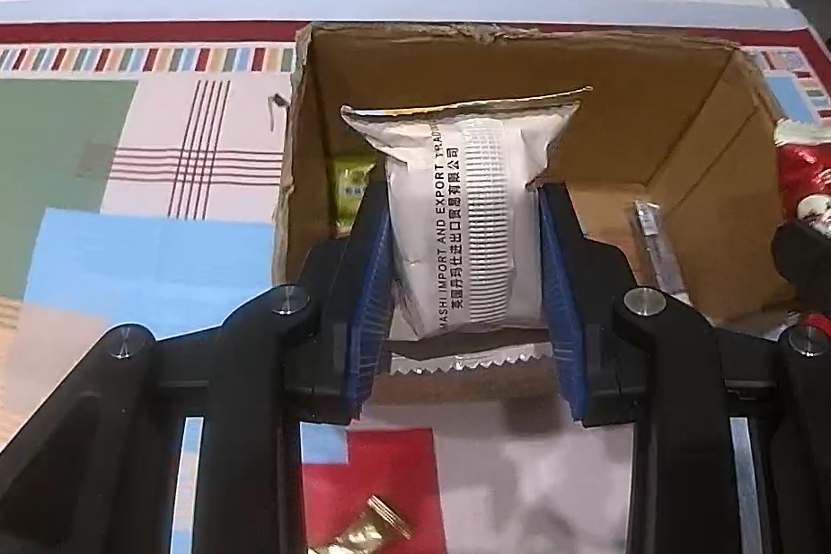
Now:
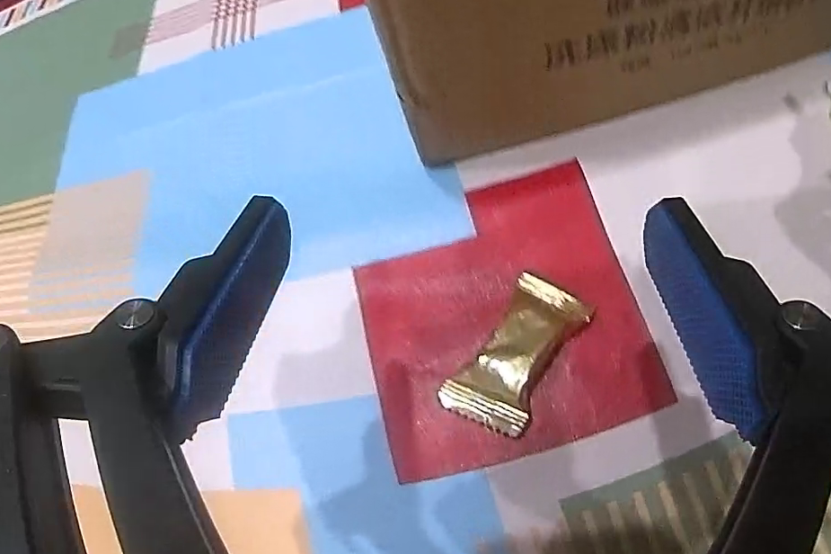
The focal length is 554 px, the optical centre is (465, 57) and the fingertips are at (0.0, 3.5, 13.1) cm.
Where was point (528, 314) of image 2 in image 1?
[370, 526]
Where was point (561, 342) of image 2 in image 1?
[387, 547]
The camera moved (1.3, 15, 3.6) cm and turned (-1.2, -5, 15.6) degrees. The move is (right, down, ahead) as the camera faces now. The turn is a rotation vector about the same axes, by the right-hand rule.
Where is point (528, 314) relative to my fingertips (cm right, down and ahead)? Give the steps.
Match in image 1: (370, 526)
Lens distortion: too large to triangulate
Depth by eye ≈ 17.4 cm
Right of the camera ≈ 2.2 cm
Down from the camera ≈ 8.8 cm
From the fingertips = (right, down, depth) − fingertips = (2.2, 8.8, 17.4) − (0.0, 3.5, 13.1) = (2.2, 5.3, 4.3) cm
Is that point where the fingertips would close? no
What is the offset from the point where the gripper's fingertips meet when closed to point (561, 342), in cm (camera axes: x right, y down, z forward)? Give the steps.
Match in image 1: (387, 547)
Lens distortion: too large to triangulate
Depth by eye ≈ 16.9 cm
Right of the camera ≈ 3.3 cm
Down from the camera ≈ 9.7 cm
From the fingertips = (right, down, depth) − fingertips = (3.3, 9.7, 16.9) − (0.0, 3.5, 13.1) = (3.3, 6.2, 3.8) cm
Is that point where the fingertips would close? no
